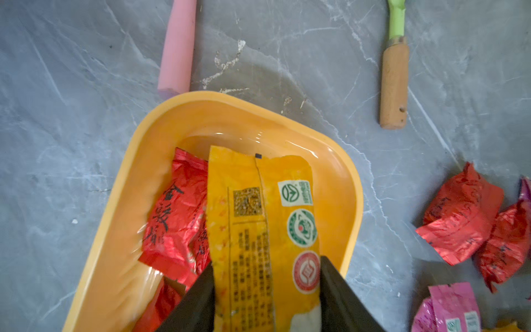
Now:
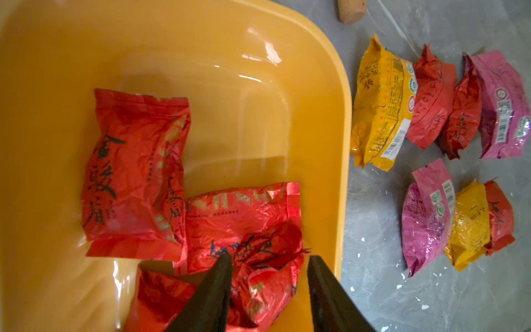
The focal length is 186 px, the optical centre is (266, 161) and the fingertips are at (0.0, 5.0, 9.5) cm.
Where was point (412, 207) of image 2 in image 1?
[424, 324]
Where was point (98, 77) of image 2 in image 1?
[180, 140]
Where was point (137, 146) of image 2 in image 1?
[190, 198]
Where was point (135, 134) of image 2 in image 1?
[191, 188]
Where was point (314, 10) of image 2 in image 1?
[357, 112]
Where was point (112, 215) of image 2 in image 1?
[161, 241]
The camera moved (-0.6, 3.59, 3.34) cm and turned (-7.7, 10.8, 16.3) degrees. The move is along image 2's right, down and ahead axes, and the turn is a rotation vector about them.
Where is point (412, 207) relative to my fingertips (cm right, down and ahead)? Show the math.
In image 1: (424, 324)
Lens distortion: small, but non-square pixels can throw off triangulation
Depth by eye ≈ 21.1 cm
Right of the camera ≈ 16.7 cm
Down from the camera ≈ 4.9 cm
Offset = (right, down, depth) - fingertips = (16.7, 4.9, 21.1) - (0.0, 5.0, 9.5) = (16.7, -0.1, 11.6) cm
Between the fingers? no
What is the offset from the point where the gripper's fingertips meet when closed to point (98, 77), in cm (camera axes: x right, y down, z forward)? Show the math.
In image 1: (180, 140)
Lens distortion: small
Corrected for the turn = (180, 140) rotated by (7.7, -10.8, -16.3) degrees = (124, 145)
Shift in y = 145 - 77 = 68 px
Pixels from centre = 145 - 161 = -16 px
Depth = (focal length × move down - pixels from centre × move ahead) / shift = (186 × 3.59 - (-16) × 3.34) / 68 = (667.74 - (-53.44)) / 68 = 721.18 / 68 = 10.6 cm
Right of the camera ≈ -9.6 cm
Down from the camera ≈ -4.5 cm
Offset = (right, down, depth) - fingertips = (-9.6, -4.5, 10.6) - (0.0, 5.0, 9.5) = (-9.6, -9.5, 1.1) cm
Between the fingers? no
